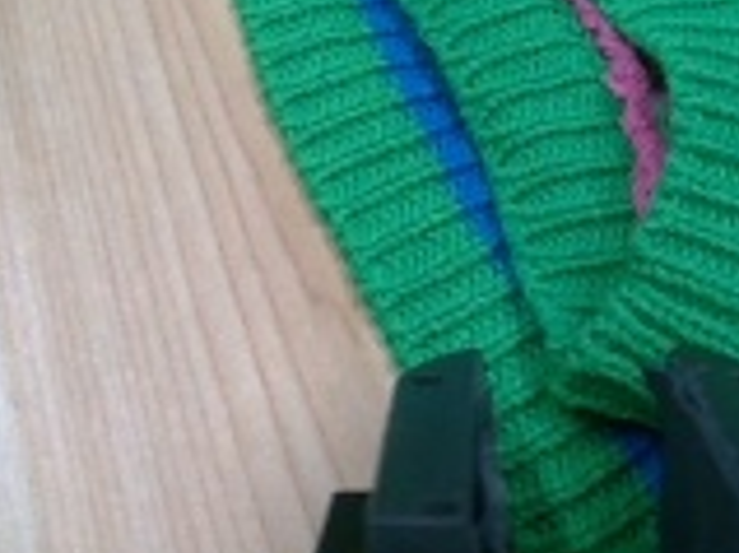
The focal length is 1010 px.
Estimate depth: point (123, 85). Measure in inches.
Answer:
5.6 in
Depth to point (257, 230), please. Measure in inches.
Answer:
5.1 in
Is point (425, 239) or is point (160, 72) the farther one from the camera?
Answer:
Point (160, 72)
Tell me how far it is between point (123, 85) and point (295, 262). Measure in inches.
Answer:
1.4 in
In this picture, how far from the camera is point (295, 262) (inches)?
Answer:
5.0 in
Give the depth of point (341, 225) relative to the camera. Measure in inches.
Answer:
4.9 in
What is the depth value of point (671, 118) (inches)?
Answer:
3.9 in
